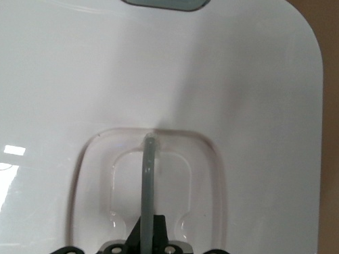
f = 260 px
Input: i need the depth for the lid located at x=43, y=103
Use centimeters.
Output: 20.3 cm.
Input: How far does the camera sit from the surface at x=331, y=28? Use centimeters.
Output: 37.4 cm.
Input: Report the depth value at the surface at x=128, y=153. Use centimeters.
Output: 21.2 cm.
